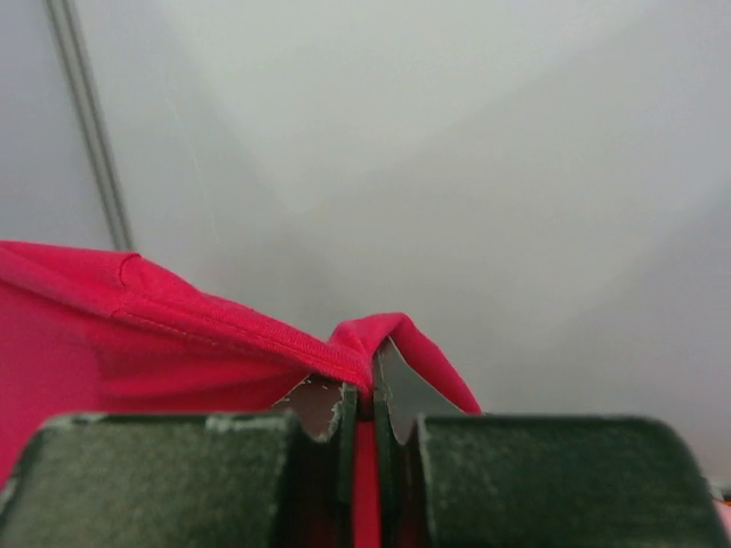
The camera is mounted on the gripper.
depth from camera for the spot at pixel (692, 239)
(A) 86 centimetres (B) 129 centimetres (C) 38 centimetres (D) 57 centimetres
D
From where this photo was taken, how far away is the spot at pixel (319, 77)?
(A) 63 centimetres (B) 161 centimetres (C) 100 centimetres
A
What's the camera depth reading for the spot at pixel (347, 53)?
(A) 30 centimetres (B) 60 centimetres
B
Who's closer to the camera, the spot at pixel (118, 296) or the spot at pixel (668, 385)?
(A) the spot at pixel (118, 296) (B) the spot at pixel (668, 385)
A
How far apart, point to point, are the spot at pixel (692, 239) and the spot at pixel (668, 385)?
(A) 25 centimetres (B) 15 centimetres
A
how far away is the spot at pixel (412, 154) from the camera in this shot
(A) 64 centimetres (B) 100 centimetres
A
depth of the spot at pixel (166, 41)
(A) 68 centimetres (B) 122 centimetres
A
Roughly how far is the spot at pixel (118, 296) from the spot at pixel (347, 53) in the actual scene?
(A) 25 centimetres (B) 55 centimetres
B
